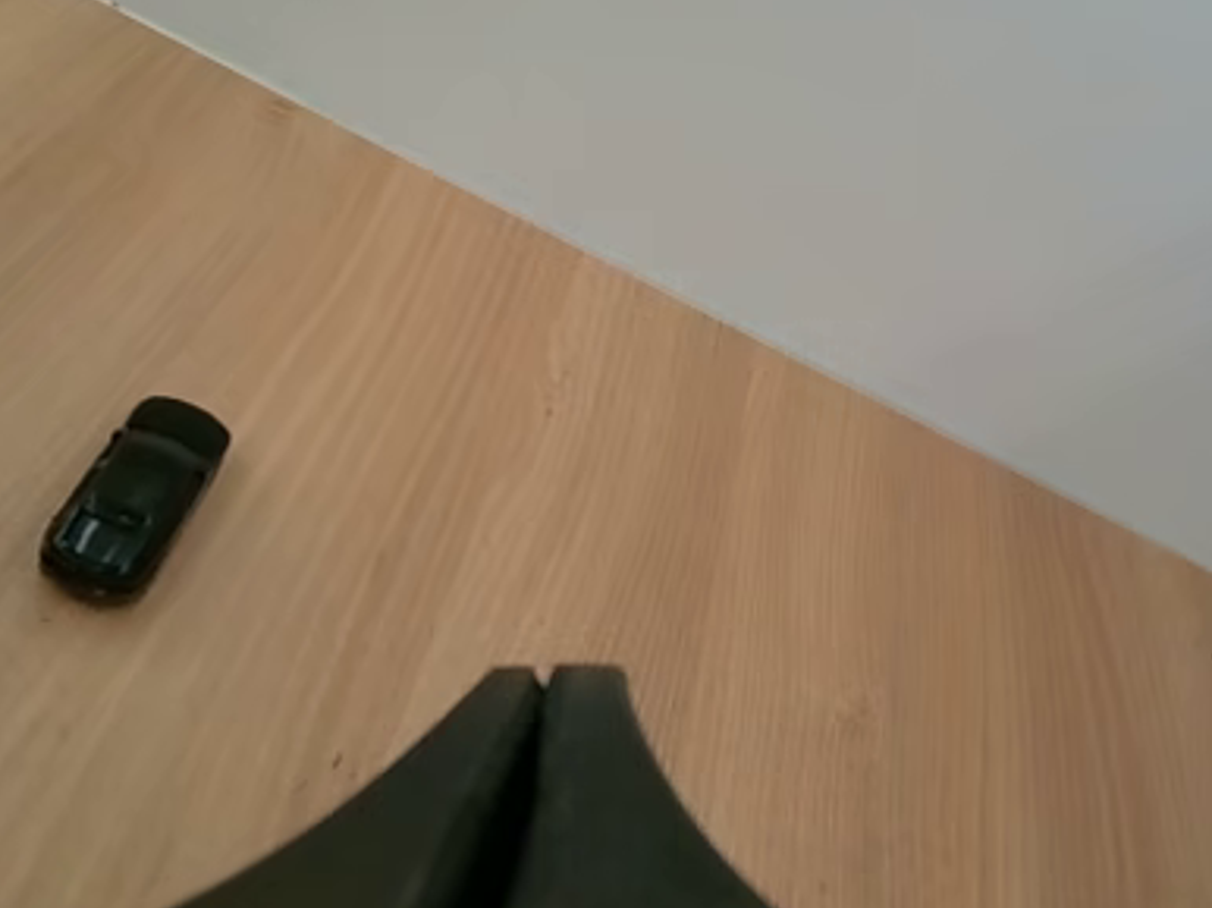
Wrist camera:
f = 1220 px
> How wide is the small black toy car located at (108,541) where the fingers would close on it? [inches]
1.1 in
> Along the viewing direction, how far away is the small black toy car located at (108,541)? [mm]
303 mm
